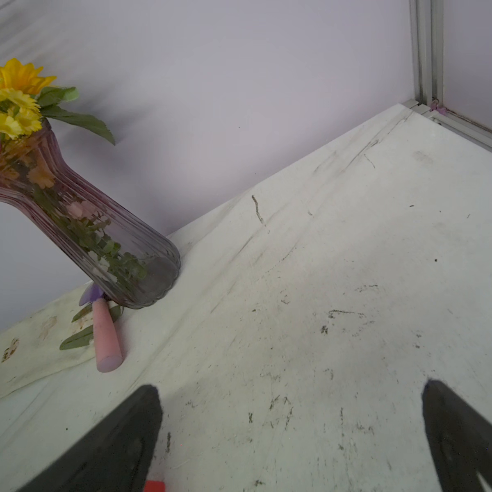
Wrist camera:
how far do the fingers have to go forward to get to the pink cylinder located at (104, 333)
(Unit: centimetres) Estimated 19.6 centimetres.
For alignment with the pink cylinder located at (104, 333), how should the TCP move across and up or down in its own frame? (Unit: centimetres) Move 22.2 centimetres left and 16.5 centimetres down.
